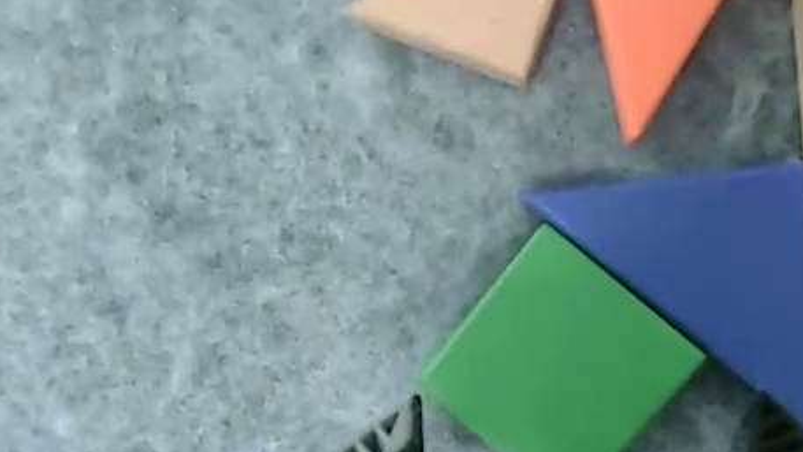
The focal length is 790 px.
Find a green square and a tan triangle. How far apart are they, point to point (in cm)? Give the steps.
Green square: at (559, 368), depth ≈ 13.5 cm
Tan triangle: at (473, 7), depth ≈ 13.3 cm
Offset in the image plane ≈ 6.2 cm
Depth offset = 13.5 - 13.3 = 0.2 cm
Distance = √(offset in the image plane² + depth offset²) = √(6.2² + 0.2²) = 6.2 cm
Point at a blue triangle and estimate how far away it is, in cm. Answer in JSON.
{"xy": [719, 250], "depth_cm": 13.1}
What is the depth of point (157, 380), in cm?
15.2
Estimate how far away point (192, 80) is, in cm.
14.7
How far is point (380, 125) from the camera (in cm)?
14.5
